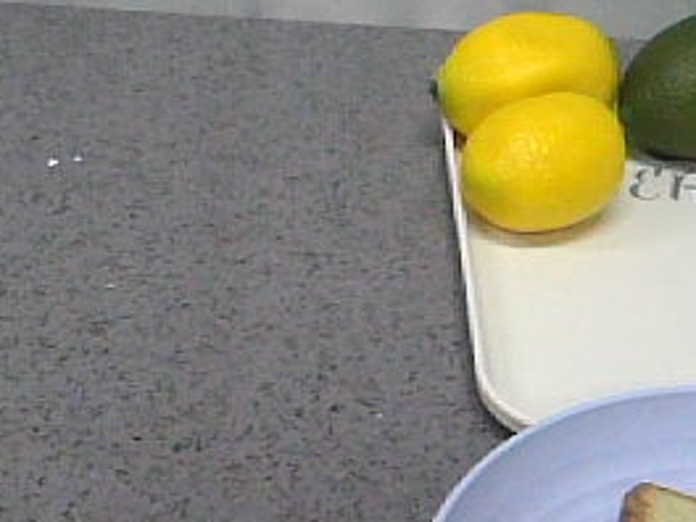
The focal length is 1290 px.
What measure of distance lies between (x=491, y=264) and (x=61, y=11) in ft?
1.085

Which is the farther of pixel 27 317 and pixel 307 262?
pixel 307 262

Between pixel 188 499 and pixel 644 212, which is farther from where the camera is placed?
pixel 644 212

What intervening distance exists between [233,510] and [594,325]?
17.0 centimetres

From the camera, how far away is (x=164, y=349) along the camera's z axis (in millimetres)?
472

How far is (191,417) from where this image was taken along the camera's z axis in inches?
17.32

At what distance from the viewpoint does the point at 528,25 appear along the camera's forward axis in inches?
23.40

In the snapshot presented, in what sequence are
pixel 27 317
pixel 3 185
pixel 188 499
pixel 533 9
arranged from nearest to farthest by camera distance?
1. pixel 188 499
2. pixel 27 317
3. pixel 3 185
4. pixel 533 9

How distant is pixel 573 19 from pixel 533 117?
0.281ft

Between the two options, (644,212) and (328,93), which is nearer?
(644,212)

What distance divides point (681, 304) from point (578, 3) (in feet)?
0.927

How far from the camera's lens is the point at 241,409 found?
44.5cm

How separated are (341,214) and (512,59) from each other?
0.105 metres

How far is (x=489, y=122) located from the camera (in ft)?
1.787

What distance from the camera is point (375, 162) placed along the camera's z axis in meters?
0.603

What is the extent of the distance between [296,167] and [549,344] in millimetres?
164

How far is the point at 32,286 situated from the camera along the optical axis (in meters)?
0.502

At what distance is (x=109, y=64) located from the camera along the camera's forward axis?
0.679m

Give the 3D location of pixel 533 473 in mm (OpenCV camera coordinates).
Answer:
(57, 65, 393)

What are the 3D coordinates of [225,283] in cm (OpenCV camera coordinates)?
(-4.9, 0.9, 51.0)

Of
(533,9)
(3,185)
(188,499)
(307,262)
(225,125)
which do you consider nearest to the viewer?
(188,499)

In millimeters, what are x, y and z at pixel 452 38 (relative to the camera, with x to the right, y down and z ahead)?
(59, -126, 732)

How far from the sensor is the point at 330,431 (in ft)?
1.441
